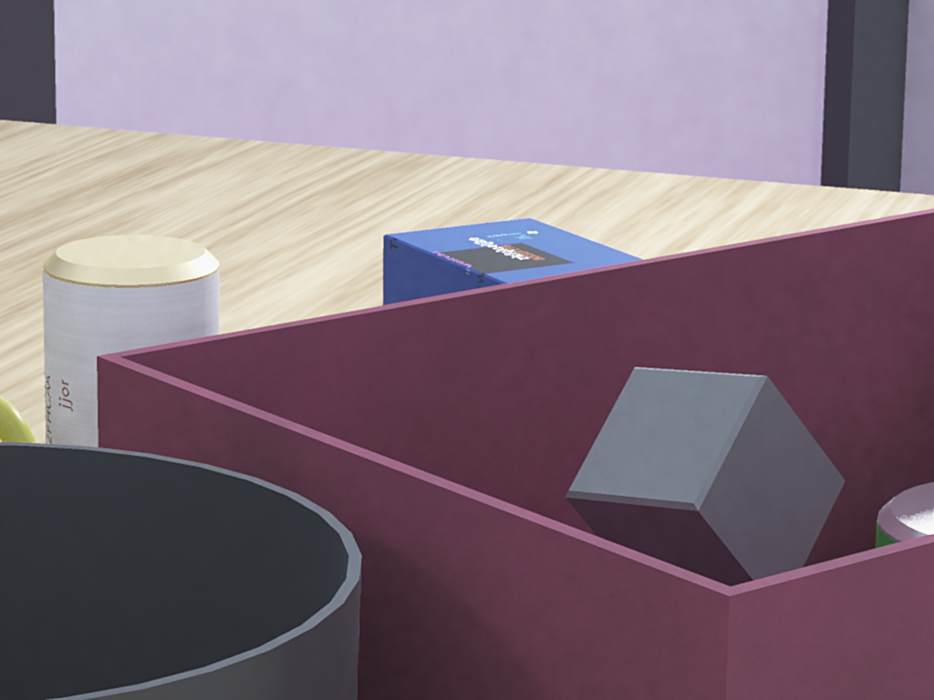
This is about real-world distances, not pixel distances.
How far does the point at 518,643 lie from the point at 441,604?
0.03m

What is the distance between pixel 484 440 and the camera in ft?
3.36

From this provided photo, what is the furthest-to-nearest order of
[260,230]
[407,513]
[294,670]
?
[260,230]
[407,513]
[294,670]

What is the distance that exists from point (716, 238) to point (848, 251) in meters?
0.53

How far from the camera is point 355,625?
760mm

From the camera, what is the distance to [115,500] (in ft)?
2.82

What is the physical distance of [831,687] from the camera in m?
0.77

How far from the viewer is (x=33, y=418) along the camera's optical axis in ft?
4.29

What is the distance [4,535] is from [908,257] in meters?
0.39

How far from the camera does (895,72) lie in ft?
12.62

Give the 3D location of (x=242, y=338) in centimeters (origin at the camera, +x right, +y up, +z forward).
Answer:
(-6.5, 0.3, 95.8)

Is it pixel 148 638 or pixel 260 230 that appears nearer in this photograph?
pixel 148 638

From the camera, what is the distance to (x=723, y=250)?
1073mm

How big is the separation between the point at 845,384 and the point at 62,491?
351 mm

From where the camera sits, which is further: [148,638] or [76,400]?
[76,400]

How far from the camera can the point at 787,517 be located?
3.049ft

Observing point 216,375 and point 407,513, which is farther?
point 216,375

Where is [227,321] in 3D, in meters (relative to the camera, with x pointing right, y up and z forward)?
(-0.106, 0.013, 1.462)

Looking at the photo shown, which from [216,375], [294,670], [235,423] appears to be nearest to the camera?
[294,670]

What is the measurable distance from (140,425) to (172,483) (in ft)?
0.24

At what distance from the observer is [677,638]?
2.471ft

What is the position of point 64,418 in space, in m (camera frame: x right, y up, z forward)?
(-0.121, -0.021, 0.991)

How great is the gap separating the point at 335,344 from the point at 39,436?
1.083 ft
